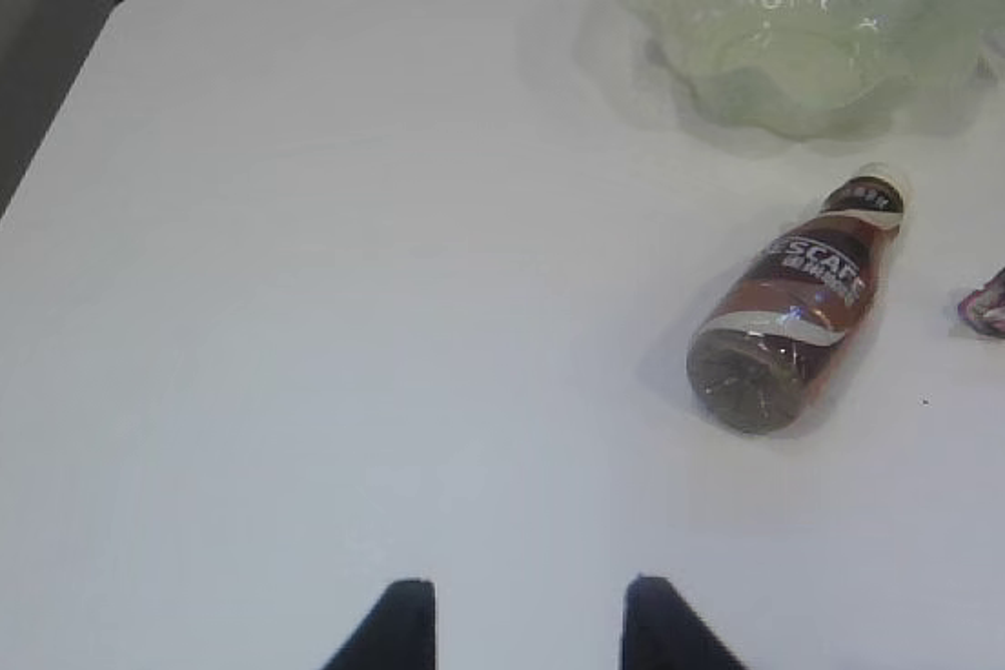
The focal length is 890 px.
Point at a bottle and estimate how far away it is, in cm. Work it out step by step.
Pixel: (761, 354)
Edge pixels: (758, 256), (854, 328)
Span in pixels = √((854 - 758)² + (328 - 256)²) = 120 px
Physical span ≈ 5.2 cm
Distance from the camera = focal length · physical span / span in pixels = 890 · 5.2 / 120 = 38.6 cm
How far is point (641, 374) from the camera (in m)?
0.43
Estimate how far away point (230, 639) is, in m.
0.36
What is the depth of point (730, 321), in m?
0.37
